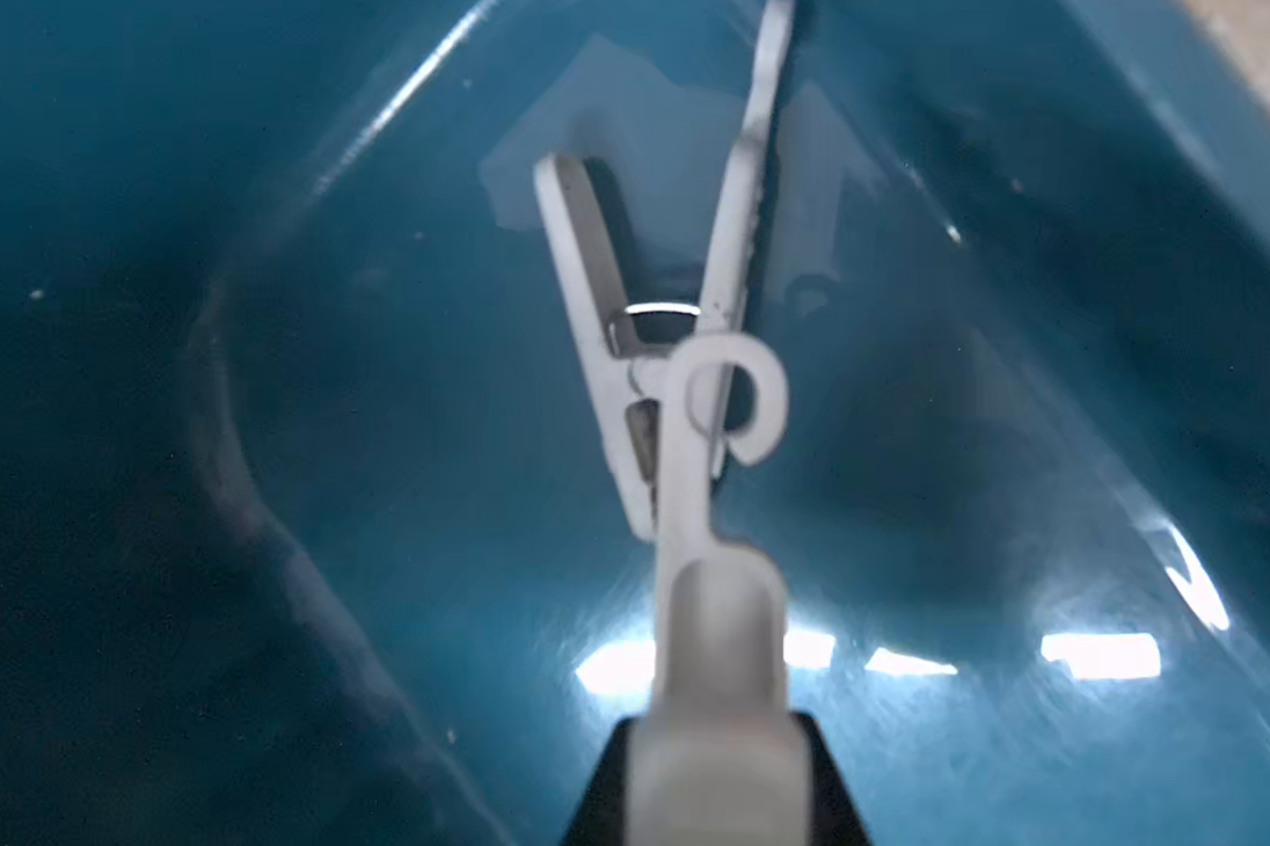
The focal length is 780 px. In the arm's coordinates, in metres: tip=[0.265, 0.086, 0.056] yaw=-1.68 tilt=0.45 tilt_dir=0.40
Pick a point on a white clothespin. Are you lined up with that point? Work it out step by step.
White clothespin: at (714, 603)
Going straight down, the gripper lands at: (720, 774)
Gap right in the image ~ 0.001 m
Gap up in the image ~ 0.024 m
Image right, in the arm's axes = (cos(yaw), sin(yaw)) = (cos(-1.68), sin(-1.68)) = (-0.109, -0.994)
Image up, in the arm's axes = (-sin(yaw), cos(yaw)) = (0.994, -0.109)
Move = gap right * image right + gap up * image up = 0.001 * (-0.109, -0.994) + 0.024 * (0.994, -0.109) = (0.024, -0.004) m
Target = tip + move = (0.265, 0.086) + (0.024, -0.004) = (0.289, 0.082) m
Length of the move = sqrt(0.024**2 + (-0.004)**2) = 0.024 m
Lined up (within 0.02 m)? 0.024 >= 0.02, so no
